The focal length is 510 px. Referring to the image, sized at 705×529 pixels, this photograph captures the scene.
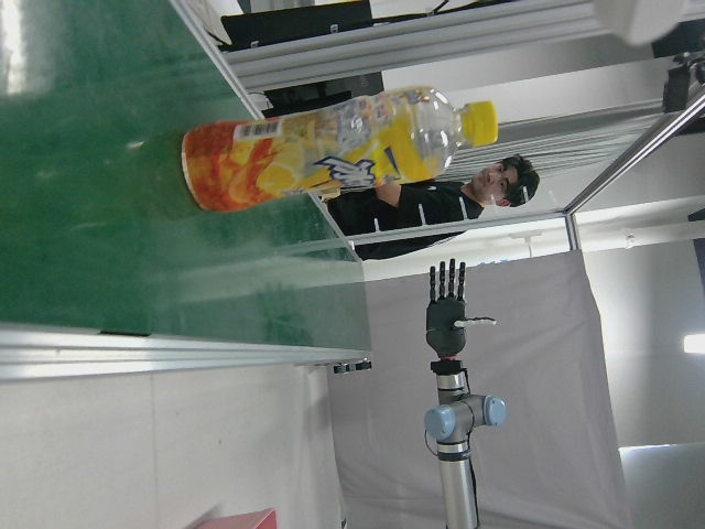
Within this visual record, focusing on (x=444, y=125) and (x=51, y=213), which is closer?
(x=51, y=213)

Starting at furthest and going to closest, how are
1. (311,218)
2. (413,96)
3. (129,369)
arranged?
(311,218) > (413,96) > (129,369)

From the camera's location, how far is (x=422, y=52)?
68.5cm

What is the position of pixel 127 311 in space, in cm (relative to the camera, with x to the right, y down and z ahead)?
(-11.6, 2.4, 25.9)

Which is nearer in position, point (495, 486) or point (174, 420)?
point (174, 420)

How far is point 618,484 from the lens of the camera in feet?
5.30

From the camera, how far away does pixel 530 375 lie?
1695mm

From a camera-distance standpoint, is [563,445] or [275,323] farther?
[563,445]

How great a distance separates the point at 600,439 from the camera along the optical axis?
1640 millimetres

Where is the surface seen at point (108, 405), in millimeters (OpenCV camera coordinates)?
(-273, 156, 563)

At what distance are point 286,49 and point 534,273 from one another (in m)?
1.30

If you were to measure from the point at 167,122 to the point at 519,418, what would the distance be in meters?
1.62

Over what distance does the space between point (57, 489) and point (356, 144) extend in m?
0.42

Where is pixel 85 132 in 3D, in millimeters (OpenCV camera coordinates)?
(-128, -63, 242)

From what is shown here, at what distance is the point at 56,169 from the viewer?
218mm

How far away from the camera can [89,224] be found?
0.778ft

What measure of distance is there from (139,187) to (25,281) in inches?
4.13

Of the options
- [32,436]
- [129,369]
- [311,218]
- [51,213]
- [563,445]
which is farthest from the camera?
[563,445]

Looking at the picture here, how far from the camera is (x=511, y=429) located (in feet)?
5.52

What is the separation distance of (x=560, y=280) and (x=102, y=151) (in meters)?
1.68

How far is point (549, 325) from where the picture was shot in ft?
5.59

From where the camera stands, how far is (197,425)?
0.77 metres

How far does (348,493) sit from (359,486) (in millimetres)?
46
